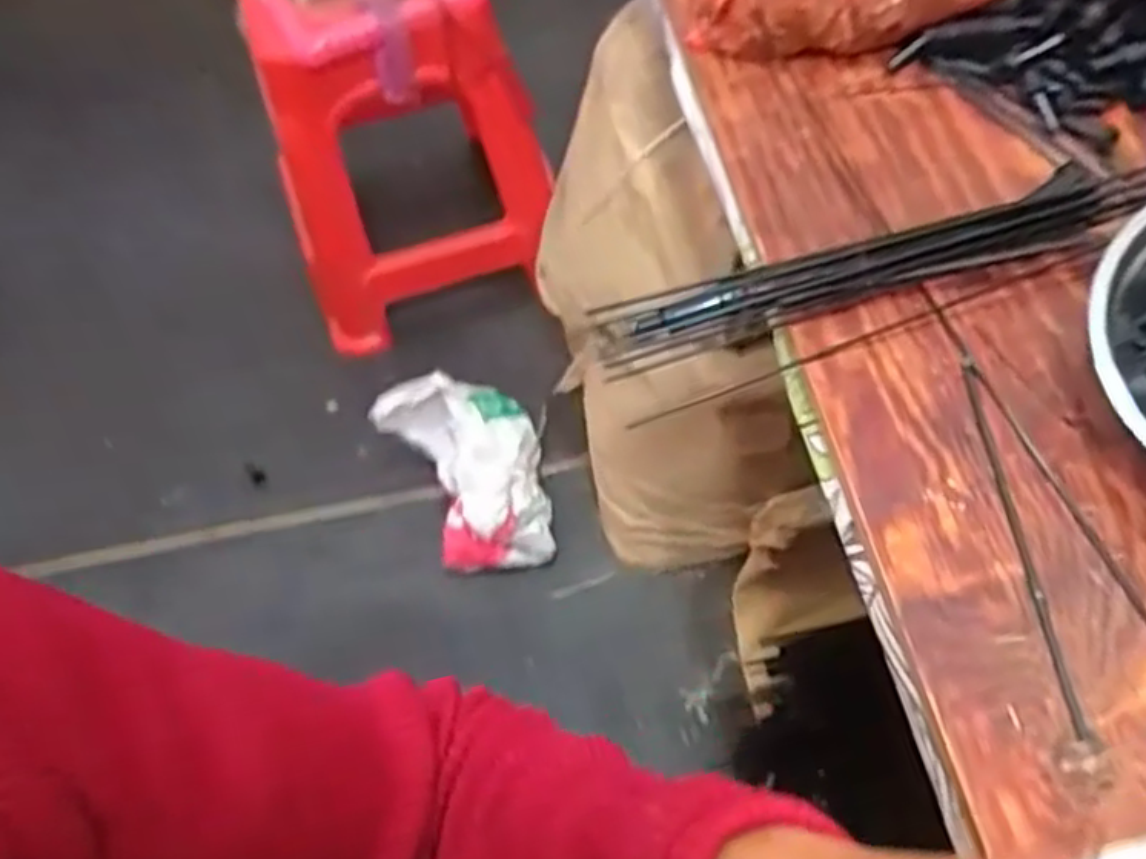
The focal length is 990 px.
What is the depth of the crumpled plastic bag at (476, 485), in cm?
132.1
